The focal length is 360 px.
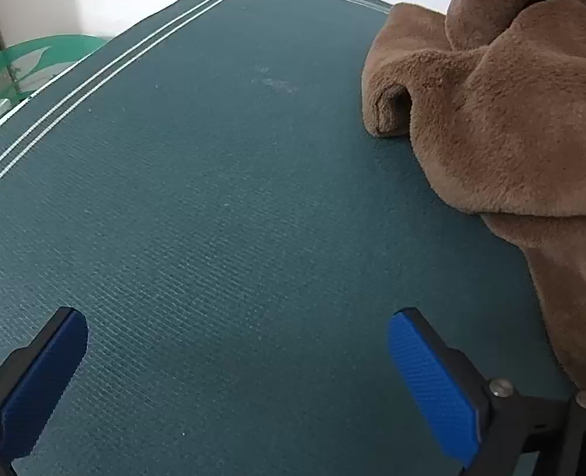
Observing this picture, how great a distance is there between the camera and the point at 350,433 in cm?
11.9

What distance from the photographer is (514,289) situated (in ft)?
0.55

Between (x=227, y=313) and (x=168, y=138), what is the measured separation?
4.07 inches

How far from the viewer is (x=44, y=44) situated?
1.674 ft

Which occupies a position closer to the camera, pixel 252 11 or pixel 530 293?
pixel 530 293

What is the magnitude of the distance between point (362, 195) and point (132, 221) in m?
0.11

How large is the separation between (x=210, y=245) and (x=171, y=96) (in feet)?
0.36

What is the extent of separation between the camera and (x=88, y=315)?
12.4 centimetres

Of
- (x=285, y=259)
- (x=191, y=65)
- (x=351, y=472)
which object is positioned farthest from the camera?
(x=191, y=65)

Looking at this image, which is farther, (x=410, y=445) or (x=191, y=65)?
(x=191, y=65)

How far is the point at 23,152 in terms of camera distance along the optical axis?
0.16 meters

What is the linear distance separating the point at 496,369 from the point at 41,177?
24.4 centimetres

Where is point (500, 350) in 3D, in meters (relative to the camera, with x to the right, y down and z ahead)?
(0.101, 0.056, 0.147)

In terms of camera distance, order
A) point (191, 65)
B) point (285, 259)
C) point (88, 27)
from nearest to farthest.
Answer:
point (285, 259)
point (191, 65)
point (88, 27)

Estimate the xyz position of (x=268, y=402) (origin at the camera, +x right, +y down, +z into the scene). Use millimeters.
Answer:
(-7, 60, 121)

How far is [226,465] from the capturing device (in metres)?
0.11

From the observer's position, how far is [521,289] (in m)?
0.17

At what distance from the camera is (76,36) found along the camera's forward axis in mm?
535

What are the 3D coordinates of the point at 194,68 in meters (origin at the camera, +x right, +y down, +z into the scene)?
(-0.066, -0.117, 0.222)

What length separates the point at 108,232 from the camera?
0.14m

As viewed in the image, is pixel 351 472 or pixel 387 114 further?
pixel 387 114

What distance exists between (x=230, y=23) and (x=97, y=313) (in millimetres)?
264

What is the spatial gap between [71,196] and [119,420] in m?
0.11
